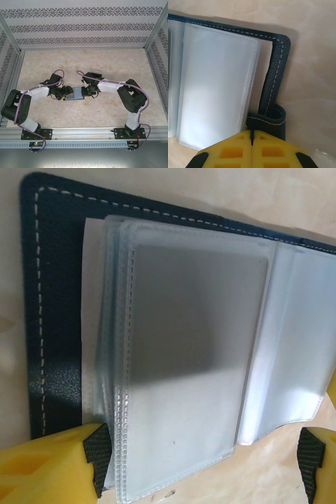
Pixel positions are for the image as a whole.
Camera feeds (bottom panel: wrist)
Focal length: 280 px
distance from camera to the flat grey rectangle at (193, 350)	9 centimetres.
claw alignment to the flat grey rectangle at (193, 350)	Left 0 centimetres, up 3 centimetres.
